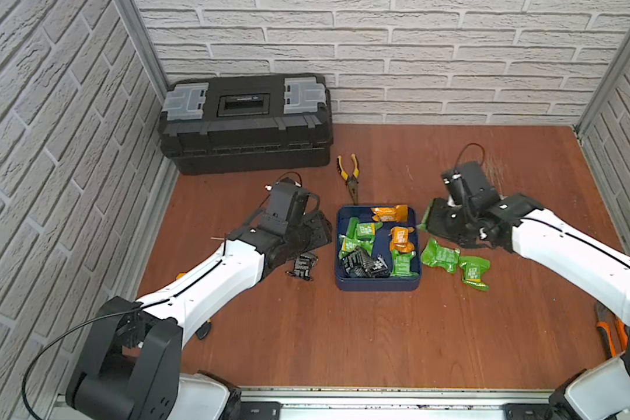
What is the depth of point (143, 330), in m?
0.46
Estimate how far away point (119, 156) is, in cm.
96.4
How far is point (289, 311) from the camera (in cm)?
89.1
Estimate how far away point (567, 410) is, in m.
0.66
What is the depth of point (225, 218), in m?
1.03
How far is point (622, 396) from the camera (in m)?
0.55
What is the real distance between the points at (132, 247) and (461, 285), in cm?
78.9
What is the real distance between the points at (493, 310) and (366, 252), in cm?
29.9
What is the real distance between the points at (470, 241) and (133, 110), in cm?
84.3
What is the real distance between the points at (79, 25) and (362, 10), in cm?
58.8
